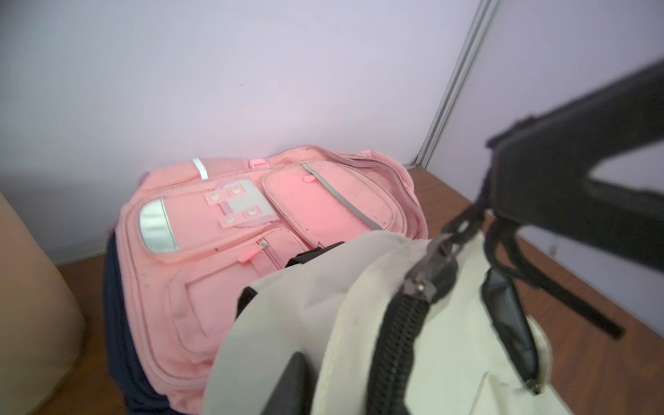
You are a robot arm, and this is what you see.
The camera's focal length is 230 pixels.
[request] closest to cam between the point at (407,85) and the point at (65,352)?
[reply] That would be the point at (65,352).
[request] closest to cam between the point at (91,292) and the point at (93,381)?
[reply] That would be the point at (93,381).
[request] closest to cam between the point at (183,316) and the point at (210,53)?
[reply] That would be the point at (183,316).
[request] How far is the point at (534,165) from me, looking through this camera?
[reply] Roughly 5.0 cm.
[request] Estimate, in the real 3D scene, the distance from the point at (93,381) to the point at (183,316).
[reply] It's about 13.5 cm.
